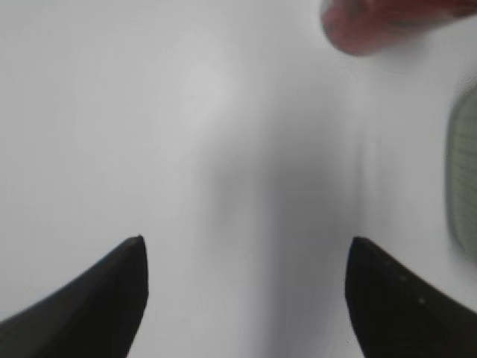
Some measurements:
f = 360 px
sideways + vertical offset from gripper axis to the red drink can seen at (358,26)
right 2.7 in, then up 2.9 in
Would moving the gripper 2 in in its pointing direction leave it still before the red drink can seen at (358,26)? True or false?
true
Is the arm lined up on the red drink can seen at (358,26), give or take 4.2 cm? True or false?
false
